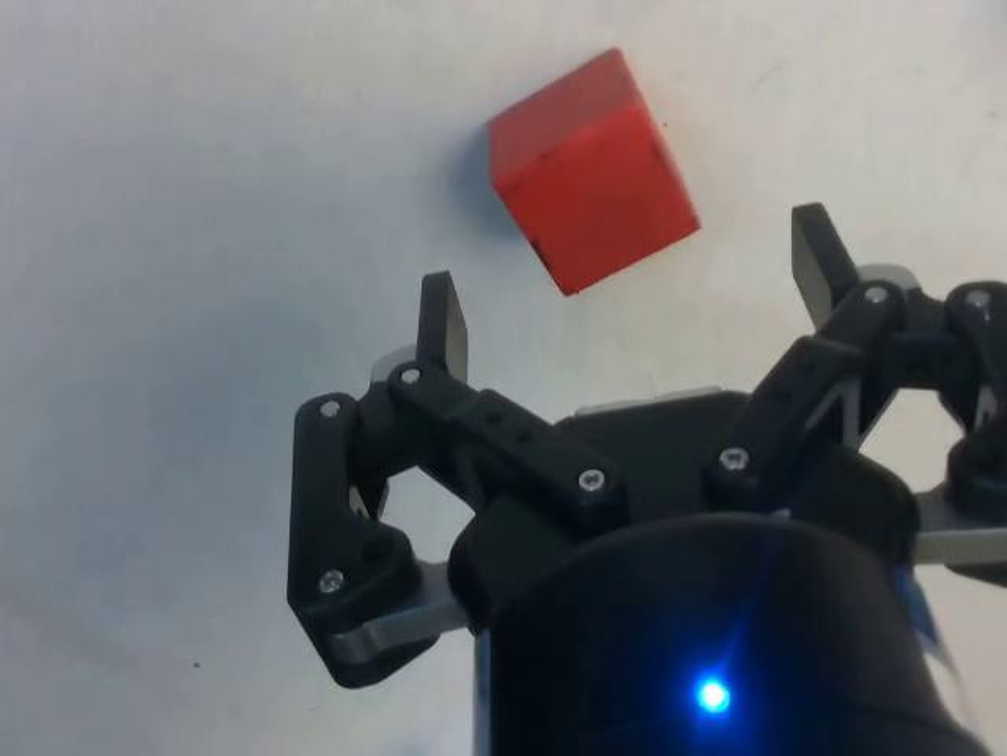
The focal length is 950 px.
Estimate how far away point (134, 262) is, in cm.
36.0
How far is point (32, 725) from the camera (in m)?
0.53
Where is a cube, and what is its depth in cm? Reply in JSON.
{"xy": [592, 170], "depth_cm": 28.8}
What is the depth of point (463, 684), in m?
0.51
